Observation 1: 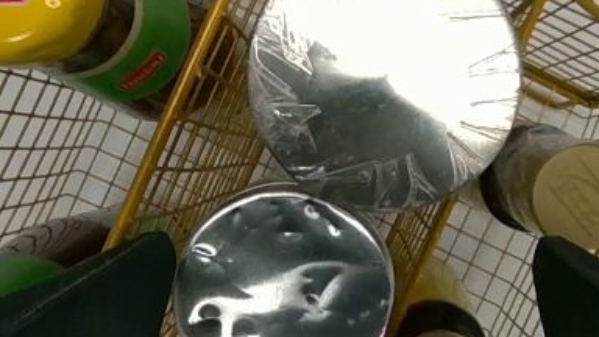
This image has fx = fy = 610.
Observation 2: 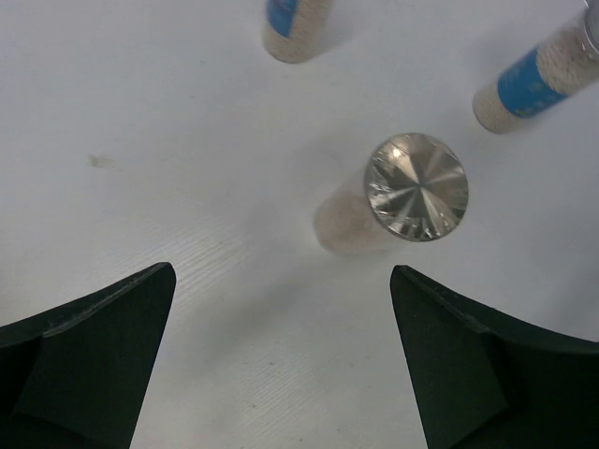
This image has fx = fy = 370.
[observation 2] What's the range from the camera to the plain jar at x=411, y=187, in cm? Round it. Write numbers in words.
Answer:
twenty-two centimetres
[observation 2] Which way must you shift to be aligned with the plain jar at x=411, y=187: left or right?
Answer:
right
